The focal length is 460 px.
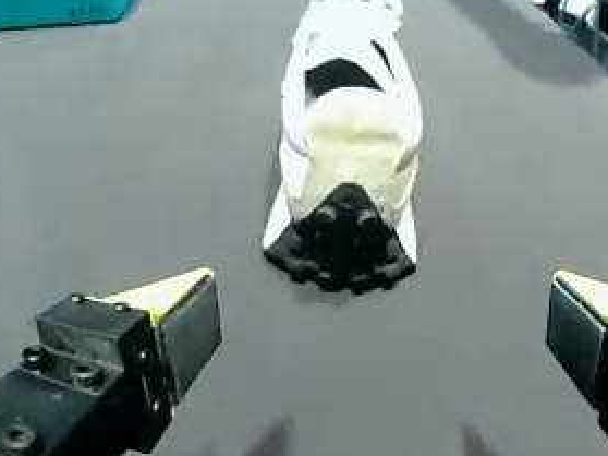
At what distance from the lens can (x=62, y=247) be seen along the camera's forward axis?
0.285 meters

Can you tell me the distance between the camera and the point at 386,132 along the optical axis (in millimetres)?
205

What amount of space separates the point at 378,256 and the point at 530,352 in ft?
0.348

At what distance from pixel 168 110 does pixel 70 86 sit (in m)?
0.122

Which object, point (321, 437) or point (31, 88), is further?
point (31, 88)

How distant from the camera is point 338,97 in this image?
20.0 centimetres

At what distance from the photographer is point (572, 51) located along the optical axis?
48.7 cm

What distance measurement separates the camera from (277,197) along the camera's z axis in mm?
324

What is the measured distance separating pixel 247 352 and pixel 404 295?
0.098 meters

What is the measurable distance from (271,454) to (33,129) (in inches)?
12.92

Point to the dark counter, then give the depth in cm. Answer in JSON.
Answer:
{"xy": [140, 136], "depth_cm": 36.2}

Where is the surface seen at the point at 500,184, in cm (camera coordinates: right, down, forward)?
(15.0, -3.0, 33.2)

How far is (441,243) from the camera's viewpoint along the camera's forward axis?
0.297 meters

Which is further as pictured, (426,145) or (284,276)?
(426,145)

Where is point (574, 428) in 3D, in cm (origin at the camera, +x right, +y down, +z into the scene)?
(13.5, 11.9, 20.4)

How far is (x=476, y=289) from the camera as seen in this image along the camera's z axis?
271 mm

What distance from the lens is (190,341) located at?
97mm

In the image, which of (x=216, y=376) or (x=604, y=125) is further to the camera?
(x=604, y=125)
